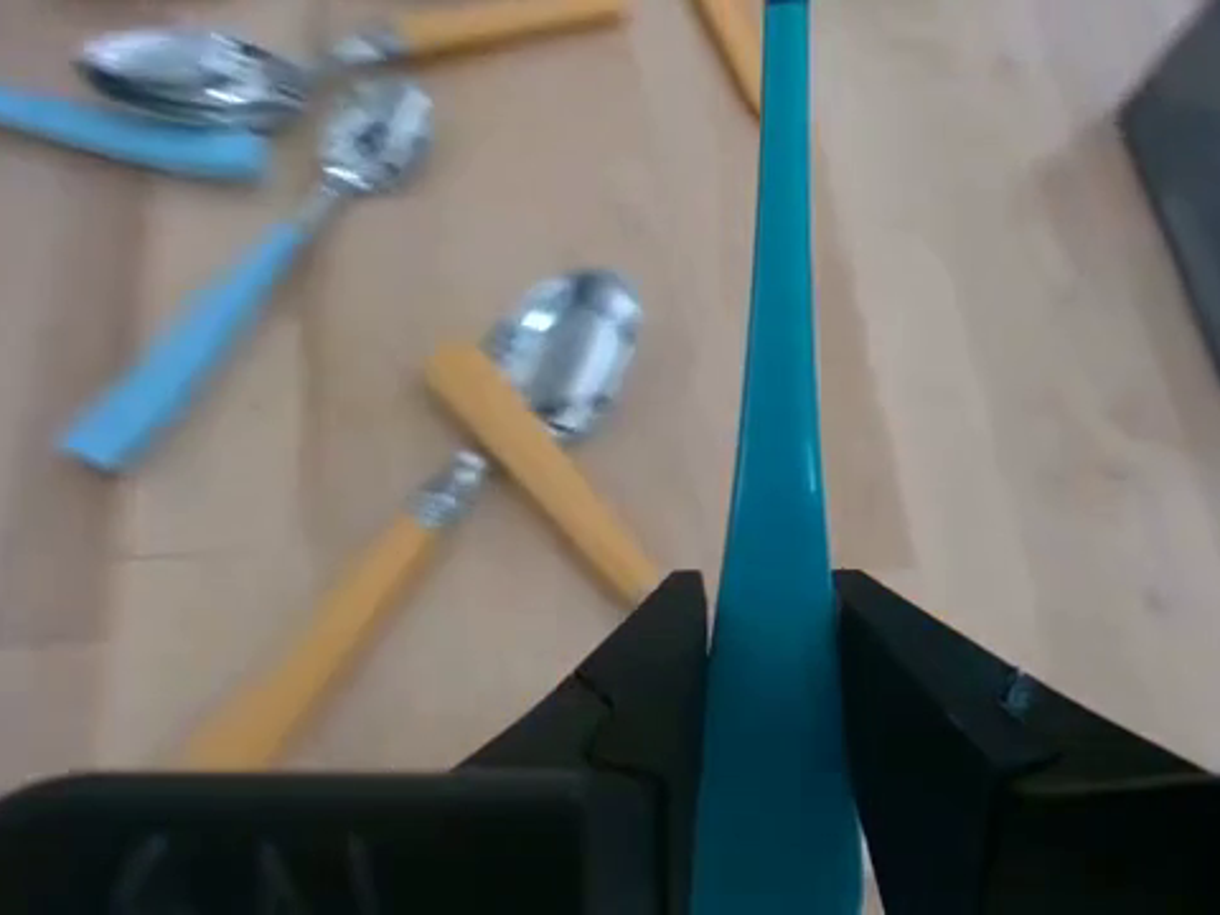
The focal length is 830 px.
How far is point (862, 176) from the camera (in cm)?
33.6
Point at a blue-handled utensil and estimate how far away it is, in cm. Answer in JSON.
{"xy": [184, 151], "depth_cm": 24.4}
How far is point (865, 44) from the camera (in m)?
0.37
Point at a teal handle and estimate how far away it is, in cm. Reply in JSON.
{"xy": [146, 402], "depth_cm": 21.7}
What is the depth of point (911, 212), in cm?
33.7
